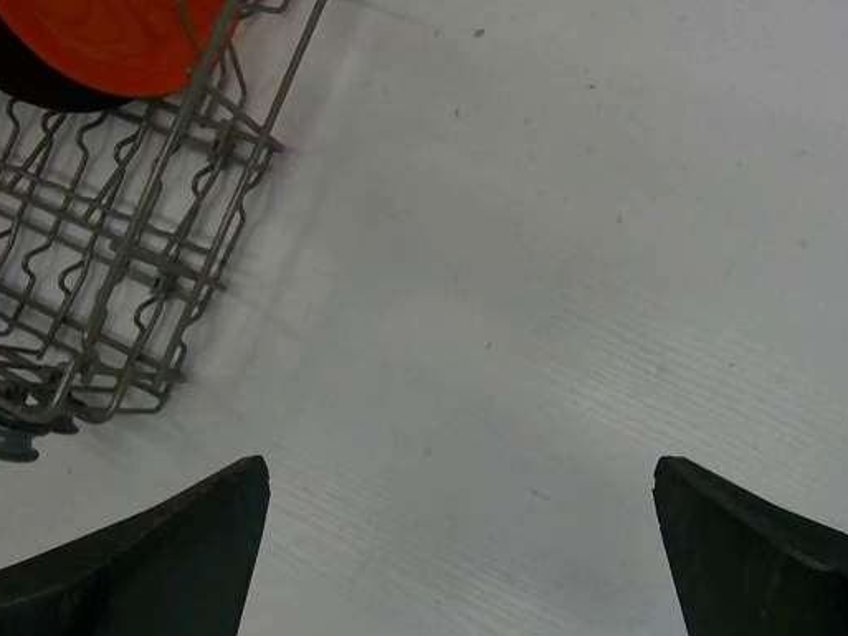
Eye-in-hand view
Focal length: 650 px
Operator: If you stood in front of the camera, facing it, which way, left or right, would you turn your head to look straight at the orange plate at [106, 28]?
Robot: Right
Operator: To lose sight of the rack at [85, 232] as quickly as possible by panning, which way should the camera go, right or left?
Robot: Right
